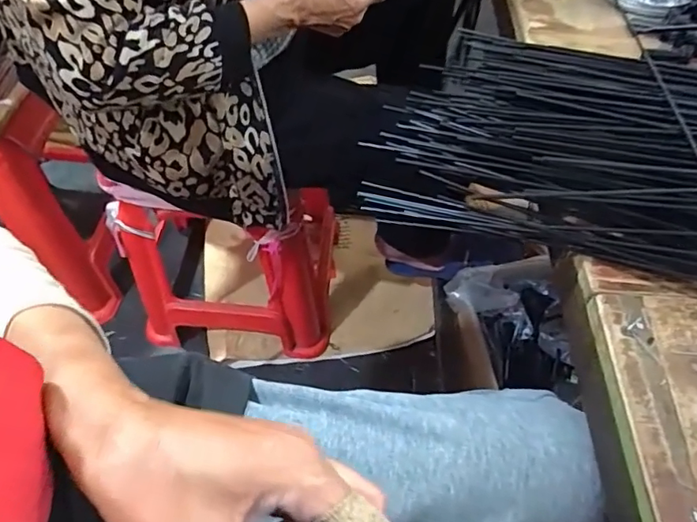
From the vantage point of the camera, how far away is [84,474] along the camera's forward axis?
7.86 inches

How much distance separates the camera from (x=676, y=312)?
342 mm

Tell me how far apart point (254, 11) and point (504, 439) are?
1.605ft

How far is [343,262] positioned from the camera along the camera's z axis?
1257mm

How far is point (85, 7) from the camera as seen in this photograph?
1.528 ft

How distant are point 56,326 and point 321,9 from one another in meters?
0.47

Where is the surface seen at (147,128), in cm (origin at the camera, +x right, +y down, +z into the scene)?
(-24.4, -16.1, 63.4)

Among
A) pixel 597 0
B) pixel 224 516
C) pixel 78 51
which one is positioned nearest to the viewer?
pixel 224 516

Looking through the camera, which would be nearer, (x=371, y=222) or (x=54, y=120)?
(x=54, y=120)

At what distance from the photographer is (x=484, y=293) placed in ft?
3.12

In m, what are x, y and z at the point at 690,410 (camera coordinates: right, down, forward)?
(0.191, 0.084, 0.307)

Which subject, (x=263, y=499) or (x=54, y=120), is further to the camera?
(x=54, y=120)

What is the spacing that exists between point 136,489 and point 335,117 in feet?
1.80

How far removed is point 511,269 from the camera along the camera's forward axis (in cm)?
96.6

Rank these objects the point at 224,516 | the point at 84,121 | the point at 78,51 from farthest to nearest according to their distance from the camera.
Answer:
the point at 84,121 → the point at 78,51 → the point at 224,516

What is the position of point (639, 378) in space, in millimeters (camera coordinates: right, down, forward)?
(169, 69, 318)

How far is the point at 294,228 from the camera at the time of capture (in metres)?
0.86

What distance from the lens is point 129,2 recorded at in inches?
19.19

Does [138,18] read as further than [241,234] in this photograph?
No

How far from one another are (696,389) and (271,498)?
25.8cm

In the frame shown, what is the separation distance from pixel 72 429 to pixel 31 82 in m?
0.75

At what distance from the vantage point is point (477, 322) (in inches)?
36.10

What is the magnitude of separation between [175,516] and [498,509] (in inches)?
8.90
